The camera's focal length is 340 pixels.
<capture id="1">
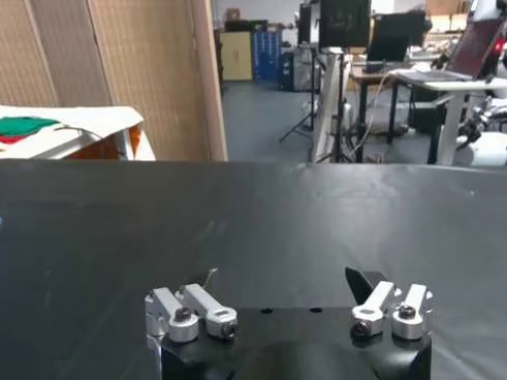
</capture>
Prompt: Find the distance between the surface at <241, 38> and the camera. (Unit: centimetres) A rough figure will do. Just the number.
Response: 634

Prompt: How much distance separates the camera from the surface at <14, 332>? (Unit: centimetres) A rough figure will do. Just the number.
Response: 31

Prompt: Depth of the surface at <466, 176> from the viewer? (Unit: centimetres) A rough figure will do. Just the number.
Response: 53

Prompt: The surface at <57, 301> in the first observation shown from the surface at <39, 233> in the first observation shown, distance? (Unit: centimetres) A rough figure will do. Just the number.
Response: 16

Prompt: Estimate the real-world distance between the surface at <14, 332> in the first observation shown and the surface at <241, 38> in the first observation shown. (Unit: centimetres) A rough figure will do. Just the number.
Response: 671

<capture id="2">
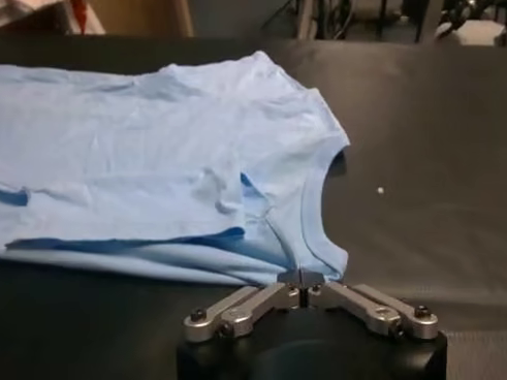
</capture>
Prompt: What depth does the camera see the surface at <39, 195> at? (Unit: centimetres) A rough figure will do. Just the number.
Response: 30

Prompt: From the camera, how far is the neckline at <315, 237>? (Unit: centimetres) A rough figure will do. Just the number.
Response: 26

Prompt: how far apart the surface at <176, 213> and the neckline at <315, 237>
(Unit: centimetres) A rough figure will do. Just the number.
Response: 11

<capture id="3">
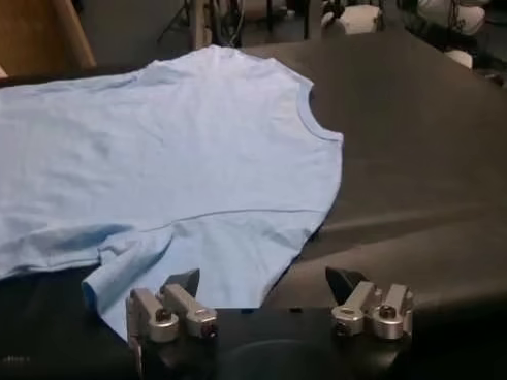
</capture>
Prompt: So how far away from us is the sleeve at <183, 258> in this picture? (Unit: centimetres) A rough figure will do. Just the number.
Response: 27

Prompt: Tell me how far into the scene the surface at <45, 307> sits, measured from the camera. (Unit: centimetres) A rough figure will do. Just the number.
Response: 24

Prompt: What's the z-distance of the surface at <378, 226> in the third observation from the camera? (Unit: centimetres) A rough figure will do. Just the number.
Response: 30

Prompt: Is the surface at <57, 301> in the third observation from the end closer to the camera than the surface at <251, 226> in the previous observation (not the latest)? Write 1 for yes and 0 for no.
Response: 0

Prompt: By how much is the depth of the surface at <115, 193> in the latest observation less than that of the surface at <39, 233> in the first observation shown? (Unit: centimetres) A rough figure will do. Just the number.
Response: 13

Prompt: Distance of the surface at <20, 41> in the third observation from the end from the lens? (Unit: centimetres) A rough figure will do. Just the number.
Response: 195

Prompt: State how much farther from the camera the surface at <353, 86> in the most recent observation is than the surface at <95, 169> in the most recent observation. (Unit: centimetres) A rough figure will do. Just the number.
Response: 14

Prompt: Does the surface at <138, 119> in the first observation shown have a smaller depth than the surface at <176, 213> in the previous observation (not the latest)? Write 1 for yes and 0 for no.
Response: 0

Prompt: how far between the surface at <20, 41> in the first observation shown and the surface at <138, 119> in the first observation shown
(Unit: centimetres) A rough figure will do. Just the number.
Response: 124

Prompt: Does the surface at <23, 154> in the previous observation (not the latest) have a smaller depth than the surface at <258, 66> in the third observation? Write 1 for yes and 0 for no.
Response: 1

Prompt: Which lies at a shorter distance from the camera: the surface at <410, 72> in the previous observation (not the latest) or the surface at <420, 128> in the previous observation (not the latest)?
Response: surface at <420, 128> in the previous observation (not the latest)

